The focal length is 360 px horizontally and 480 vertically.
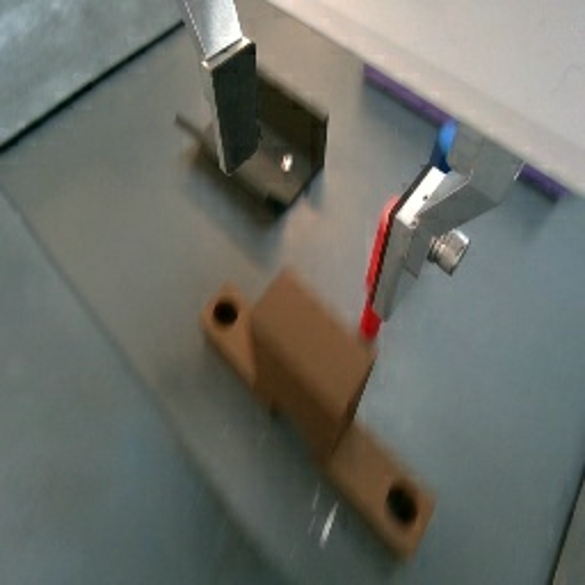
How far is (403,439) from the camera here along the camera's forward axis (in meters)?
0.254

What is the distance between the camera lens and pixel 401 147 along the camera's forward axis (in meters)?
0.374

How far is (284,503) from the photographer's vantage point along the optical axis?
0.238m

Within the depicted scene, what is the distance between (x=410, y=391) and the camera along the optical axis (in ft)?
0.881

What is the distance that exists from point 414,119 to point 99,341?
35.4 cm

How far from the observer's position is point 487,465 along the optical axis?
0.809ft

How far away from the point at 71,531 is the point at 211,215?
0.221 m

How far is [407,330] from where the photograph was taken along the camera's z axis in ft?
0.948

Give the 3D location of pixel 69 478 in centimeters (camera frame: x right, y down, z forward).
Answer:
(-11.6, 7.5, 18.9)

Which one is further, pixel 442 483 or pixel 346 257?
pixel 346 257

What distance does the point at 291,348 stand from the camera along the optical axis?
173 millimetres

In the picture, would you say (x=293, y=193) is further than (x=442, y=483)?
Yes

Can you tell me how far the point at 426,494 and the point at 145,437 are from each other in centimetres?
17.9

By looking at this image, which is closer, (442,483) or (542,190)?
(442,483)

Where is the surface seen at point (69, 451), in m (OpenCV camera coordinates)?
(-0.122, 0.068, 0.200)

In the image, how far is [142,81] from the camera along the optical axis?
423 millimetres

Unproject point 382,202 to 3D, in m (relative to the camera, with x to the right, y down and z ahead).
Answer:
(0.093, -0.065, 0.344)

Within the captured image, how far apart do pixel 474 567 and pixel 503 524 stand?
3.1 cm

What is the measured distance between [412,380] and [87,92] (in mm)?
425

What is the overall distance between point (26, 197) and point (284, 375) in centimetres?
32.1

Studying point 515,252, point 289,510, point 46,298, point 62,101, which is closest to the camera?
point 289,510

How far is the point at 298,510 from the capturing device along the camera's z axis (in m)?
0.236

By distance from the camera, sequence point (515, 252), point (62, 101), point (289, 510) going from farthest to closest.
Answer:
point (62, 101)
point (515, 252)
point (289, 510)
